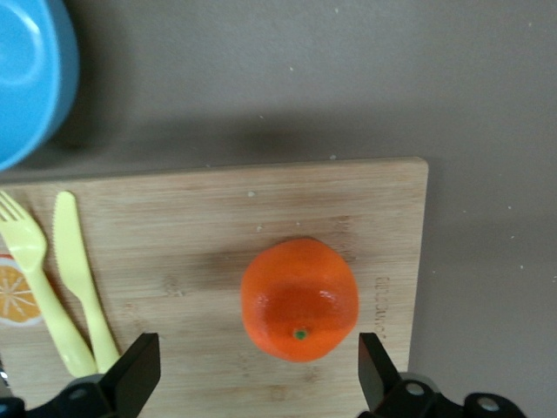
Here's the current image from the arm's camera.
Question: Need depth of the orange at pixel (299, 298) from the camera.
Answer: Depth: 187 mm.

Question: Need depth of point (285, 68) from the camera.
Answer: Depth: 206 mm.

Question: Need depth of the yellow plastic fork at pixel (34, 279) from the camera.
Answer: Depth: 229 mm.

Question: Need depth of point (315, 172) from the camera.
Answer: Depth: 215 mm.

Question: Need depth of point (384, 130) from the camera.
Answer: Depth: 221 mm.

Question: Need depth of point (82, 233) from the camera.
Answer: Depth: 225 mm.

Question: please estimate depth for point (18, 225)
Answer: 218 mm or so.

